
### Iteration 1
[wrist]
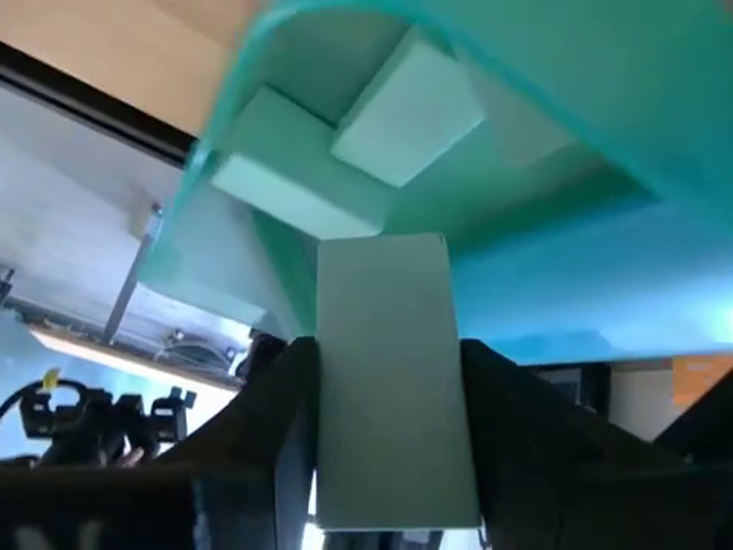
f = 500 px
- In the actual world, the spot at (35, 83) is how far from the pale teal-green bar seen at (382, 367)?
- 8.3 inches
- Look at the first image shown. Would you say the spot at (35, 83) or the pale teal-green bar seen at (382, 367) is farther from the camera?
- the spot at (35, 83)

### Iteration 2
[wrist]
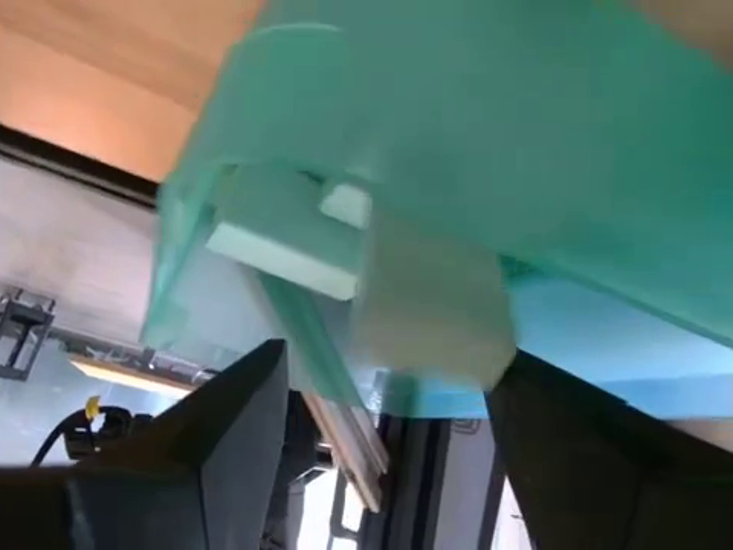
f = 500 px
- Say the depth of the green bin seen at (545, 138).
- 3.7 inches
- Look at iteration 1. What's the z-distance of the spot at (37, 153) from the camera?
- 75.3 inches
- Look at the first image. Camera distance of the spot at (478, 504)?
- 3.4 inches
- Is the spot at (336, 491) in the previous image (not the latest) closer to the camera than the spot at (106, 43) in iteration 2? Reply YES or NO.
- YES
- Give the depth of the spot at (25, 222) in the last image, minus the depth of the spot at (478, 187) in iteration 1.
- 82.2 inches
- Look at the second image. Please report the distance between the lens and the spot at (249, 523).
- 2.9 inches
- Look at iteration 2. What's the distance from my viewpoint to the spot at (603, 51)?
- 4.1 inches
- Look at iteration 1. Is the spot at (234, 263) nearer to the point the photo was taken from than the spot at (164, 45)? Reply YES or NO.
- NO
